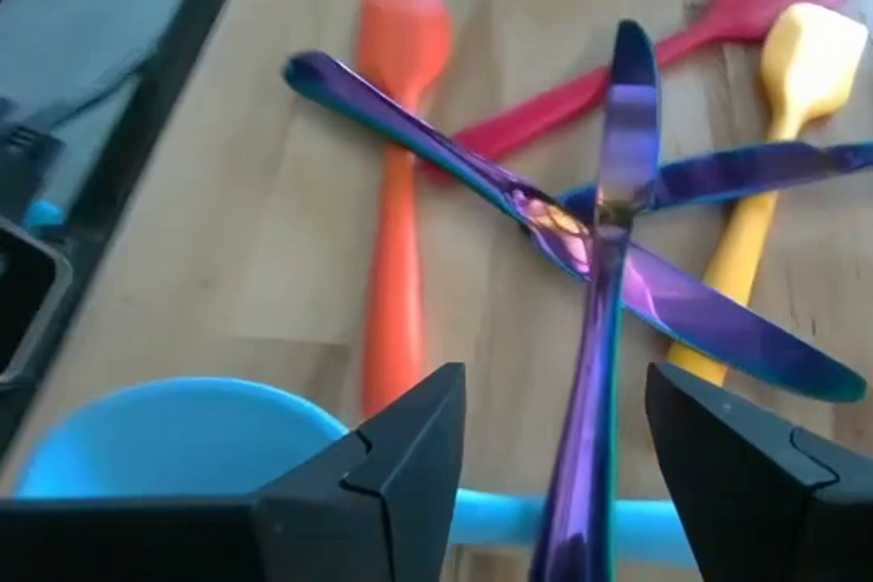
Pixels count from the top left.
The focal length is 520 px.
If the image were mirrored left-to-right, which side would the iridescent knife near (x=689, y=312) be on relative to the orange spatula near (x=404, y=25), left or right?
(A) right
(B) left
(B) left
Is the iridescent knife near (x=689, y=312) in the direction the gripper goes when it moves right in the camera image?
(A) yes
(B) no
(A) yes
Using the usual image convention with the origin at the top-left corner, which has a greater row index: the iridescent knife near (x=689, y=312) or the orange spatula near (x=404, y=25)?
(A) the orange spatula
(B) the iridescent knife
(B) the iridescent knife
